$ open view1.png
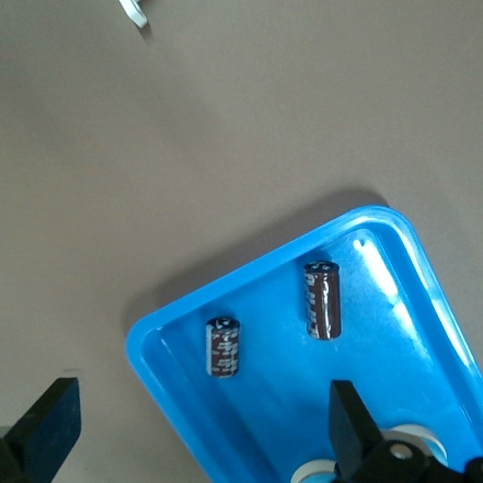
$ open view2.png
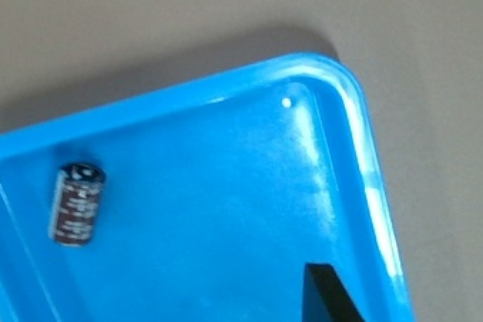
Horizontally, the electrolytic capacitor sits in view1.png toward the right.
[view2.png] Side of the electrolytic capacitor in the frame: left.
